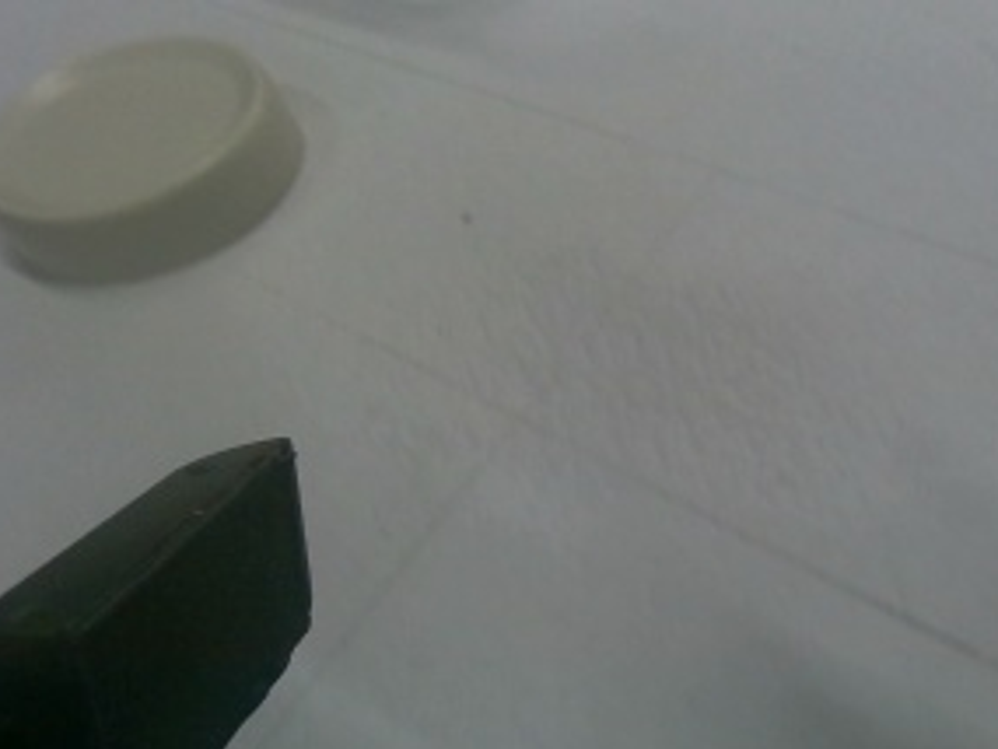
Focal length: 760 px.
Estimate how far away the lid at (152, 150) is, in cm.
19.2
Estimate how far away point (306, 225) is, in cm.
20.9
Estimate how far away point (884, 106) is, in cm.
22.0
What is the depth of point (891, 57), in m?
0.234
